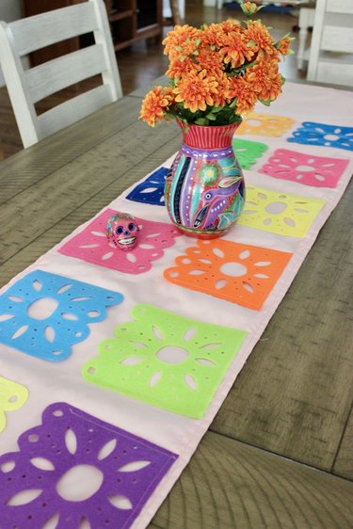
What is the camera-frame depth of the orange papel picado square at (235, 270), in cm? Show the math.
Edges: (175, 257), (272, 290)
Actual span across the view ~ 16.1 cm
Span in pixels = sqrt((272 - 175)**2 + (290 - 257)**2) = 102 px
Focal length ~ 600 px
Depth = focal length * actual span / span in pixels = 600 * 16.1 / 102 = 94.7 cm
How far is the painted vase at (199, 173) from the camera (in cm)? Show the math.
Edges: (205, 126), (205, 236)
Actual span across the view ~ 17.9 cm
Span in pixels = 236 - 126 = 110 px
Depth = focal length * actual span / span in pixels = 600 * 17.9 / 110 = 97.6 cm
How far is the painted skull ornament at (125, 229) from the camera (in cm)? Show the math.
Edges: (122, 213), (122, 249)
Actual span across the view ~ 6.1 cm
Span in pixels = 249 - 213 = 36 px
Depth = focal length * actual span / span in pixels = 600 * 6.1 / 36 = 101.7 cm
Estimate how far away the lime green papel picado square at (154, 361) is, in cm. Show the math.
Edges: (102, 342), (219, 385)
Actual span across the view ~ 15.8 cm
Span in pixels = sqrt((219 - 102)**2 + (385 - 342)**2) = 125 px
Depth = focal length * actual span / span in pixels = 600 * 15.8 / 125 = 75.8 cm
